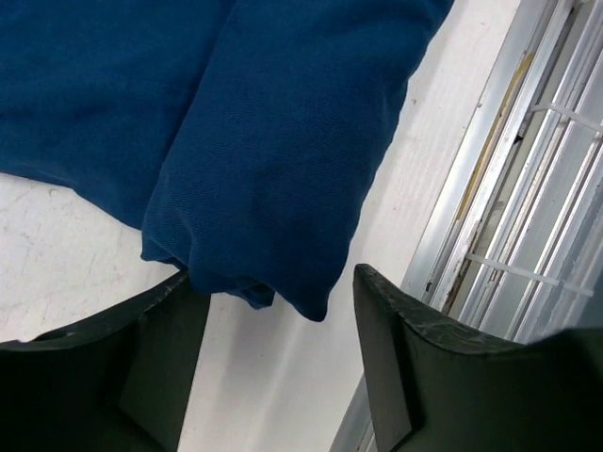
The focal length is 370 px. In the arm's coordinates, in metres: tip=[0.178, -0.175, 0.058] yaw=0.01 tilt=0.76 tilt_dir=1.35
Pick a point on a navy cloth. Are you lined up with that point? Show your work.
Navy cloth: pixel (227, 126)
Going straight down, the gripper lands at: (281, 271)
Error right in the image ≈ -0.019 m
Error up in the image ≈ 0.056 m
Image right, in the arm's axes = (cos(yaw), sin(yaw)) = (cos(0.01), sin(0.01)) = (1.000, 0.010)
Image up, in the arm's axes = (-sin(yaw), cos(yaw)) = (-0.010, 1.000)
Move = error right × image right + error up × image up = -0.019 × (1.000, 0.010) + 0.056 × (-0.010, 1.000) = (-0.020, 0.056) m
Target = tip + move = (0.178, -0.175) + (-0.020, 0.056) = (0.158, -0.119) m
Length of the move = √((-0.020)² + 0.056²) = 0.059 m
Lined up (within 0.02 m)? 0.059 ≥ 0.02, so no
